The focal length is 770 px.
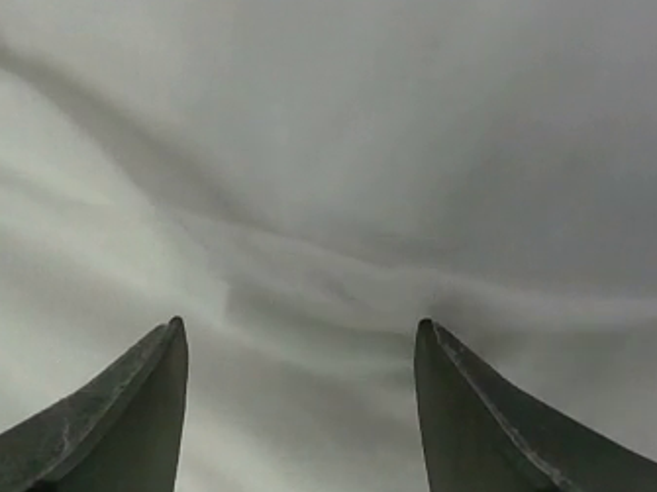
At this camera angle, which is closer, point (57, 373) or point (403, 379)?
point (403, 379)

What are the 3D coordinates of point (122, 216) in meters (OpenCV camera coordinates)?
(-0.047, -0.007, 0.173)

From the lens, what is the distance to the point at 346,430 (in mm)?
166

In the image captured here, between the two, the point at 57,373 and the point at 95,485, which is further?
the point at 57,373

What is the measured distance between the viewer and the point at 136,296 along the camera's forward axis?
17.7cm

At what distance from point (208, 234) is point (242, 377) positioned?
0.109 ft

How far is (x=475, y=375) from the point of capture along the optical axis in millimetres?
115

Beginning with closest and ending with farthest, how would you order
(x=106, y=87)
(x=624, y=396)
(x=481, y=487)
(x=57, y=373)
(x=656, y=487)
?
1. (x=656, y=487)
2. (x=481, y=487)
3. (x=624, y=396)
4. (x=106, y=87)
5. (x=57, y=373)

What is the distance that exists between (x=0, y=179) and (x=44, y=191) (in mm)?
13

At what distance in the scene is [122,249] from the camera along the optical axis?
0.17 meters

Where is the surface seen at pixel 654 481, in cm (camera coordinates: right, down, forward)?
(3.2, 2.3, 7.6)

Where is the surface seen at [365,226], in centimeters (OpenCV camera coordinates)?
(0.7, -0.4, 15.4)

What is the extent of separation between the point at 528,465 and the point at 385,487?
0.09 m

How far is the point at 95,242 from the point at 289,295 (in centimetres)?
5.0

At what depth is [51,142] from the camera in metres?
0.18

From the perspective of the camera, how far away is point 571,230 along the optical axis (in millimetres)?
140

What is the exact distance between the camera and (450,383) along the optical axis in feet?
0.38

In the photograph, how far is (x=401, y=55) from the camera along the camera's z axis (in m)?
0.14

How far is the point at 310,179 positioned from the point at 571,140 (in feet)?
0.17

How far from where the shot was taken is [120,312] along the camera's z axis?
7.07 inches

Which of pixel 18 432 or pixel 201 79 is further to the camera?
pixel 201 79

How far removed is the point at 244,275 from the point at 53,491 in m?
0.09

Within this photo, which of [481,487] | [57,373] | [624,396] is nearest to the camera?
[481,487]
